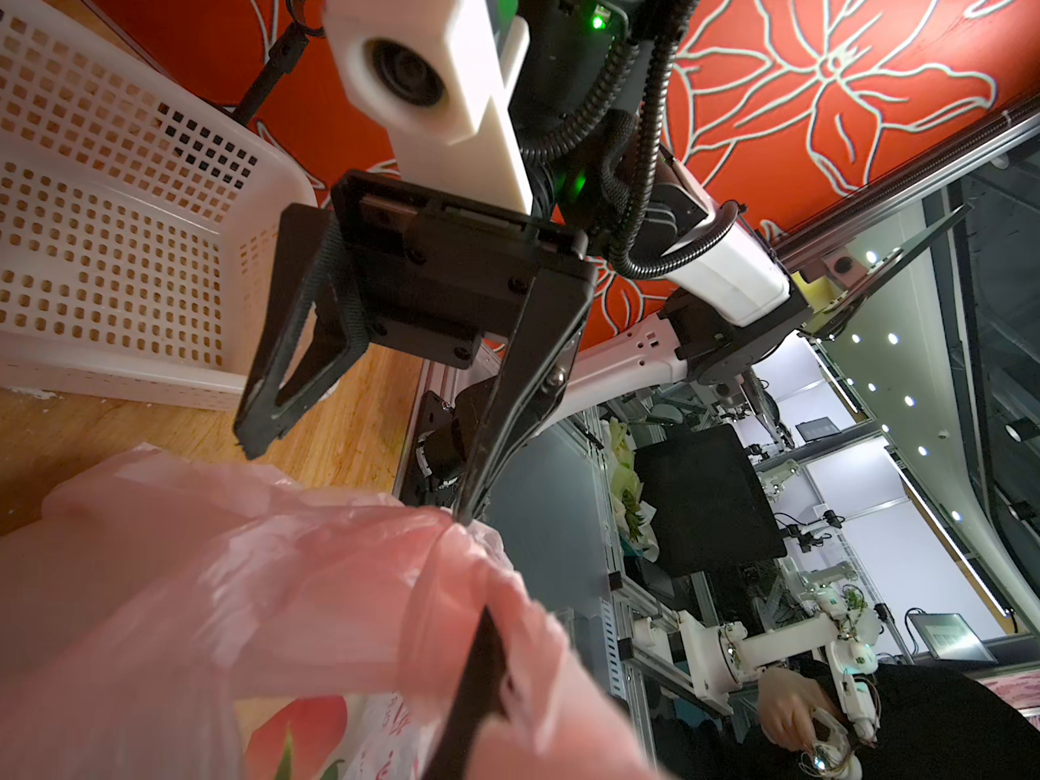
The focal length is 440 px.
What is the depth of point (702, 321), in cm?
42.5
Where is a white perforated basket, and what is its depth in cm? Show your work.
Pixel: (44, 219)
Opposite edges: (60, 388), (101, 40)
Span in pixels = √((101 - 60)² + (388 - 40)²) = 350 px
Physical span ≈ 25.0 cm
Distance = focal length × physical span / span in pixels = 440 × 25.0 / 350 = 31.4 cm
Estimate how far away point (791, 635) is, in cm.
88.0
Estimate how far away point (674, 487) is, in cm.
165.8
